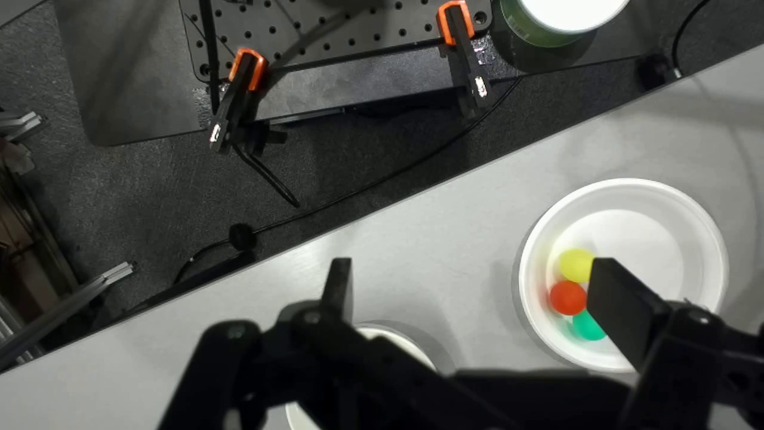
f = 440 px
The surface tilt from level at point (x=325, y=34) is 3°.
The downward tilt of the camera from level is 82°.
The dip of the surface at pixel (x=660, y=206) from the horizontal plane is 39°.
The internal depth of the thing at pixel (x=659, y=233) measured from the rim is 1 inch.
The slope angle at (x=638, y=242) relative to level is 5°.
